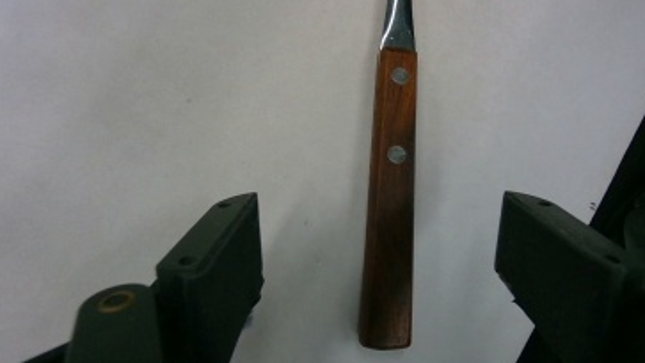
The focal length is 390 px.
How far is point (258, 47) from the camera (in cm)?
13.4
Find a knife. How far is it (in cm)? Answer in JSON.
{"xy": [384, 322], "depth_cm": 12.0}
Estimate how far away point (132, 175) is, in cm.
12.4
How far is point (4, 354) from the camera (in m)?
0.113
